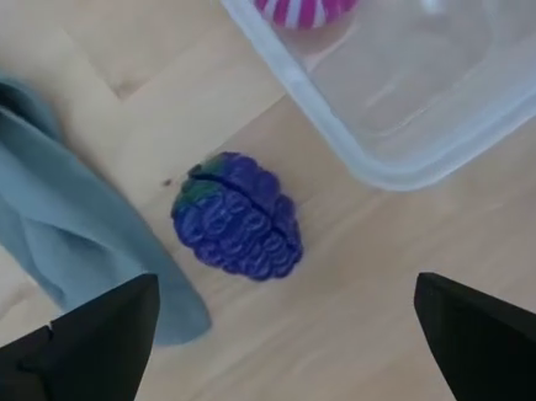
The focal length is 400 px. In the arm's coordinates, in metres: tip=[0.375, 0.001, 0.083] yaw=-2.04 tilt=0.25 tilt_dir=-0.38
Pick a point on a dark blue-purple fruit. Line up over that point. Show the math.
Dark blue-purple fruit: at (240, 230)
Going straight down, the gripper lands at: (282, 256)
Offset right in the picture ≈ -0.017 m
Offset up in the picture ≈ 0.012 m
Picture right, in the arm's axes = (cos(yaw), sin(yaw)) = (cos(-2.04), sin(-2.04)) = (-0.452, -0.892)
Picture up, in the arm's axes = (-sin(yaw), cos(yaw)) = (0.892, -0.452)
Move = offset right · picture right + offset up · picture up = -0.017 · (-0.452, -0.892) + 0.012 · (0.892, -0.452) = (0.018, 0.010) m
Target = tip + move = (0.375, 0.001) + (0.018, 0.010) = (0.393, 0.011) m
Length of the move = √(0.018² + 0.010²) = 0.021 m
Lined up already (within 0.02 m)? 0.021 ≥ 0.02, so no
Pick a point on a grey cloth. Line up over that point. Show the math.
Grey cloth: at (4, 185)
Going straight down, the gripper lands at: (282, 256)
Offset right in the picture ≈ -0.125 m
Offset up in the picture ≈ 0.031 m
Picture right, in the arm's axes = (cos(yaw), sin(yaw)) = (cos(-2.04), sin(-2.04)) = (-0.452, -0.892)
Picture up, in the arm's axes = (-sin(yaw), cos(yaw)) = (0.892, -0.452)
Move = offset right · picture right + offset up · picture up = -0.125 · (-0.452, -0.892) + 0.031 · (0.892, -0.452) = (0.084, 0.097) m
Target = tip + move = (0.375, 0.001) + (0.084, 0.097) = (0.459, 0.098) m
Length of the move = √(0.084² + 0.097²) = 0.128 m
Lined up already (within 0.02 m)? 0.128 ≥ 0.02, so no
